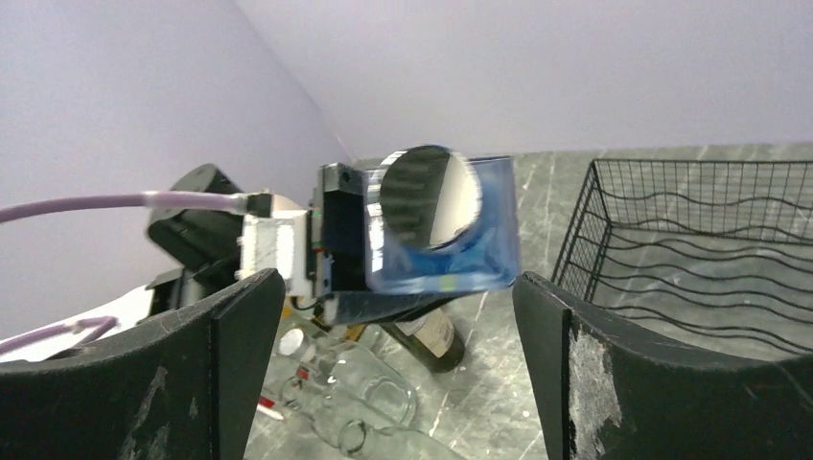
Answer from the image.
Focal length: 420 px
- From the tips of the fingers, how far forward along the approach axis is the dark wine bottle near (428, 335)? A rough figure will do. Reply in plain English.
- I'd say 16 cm.
- Checking alignment with the dark wine bottle near (428, 335): does the arm go left or right? Reply in plain English.
- From what I can see, right.
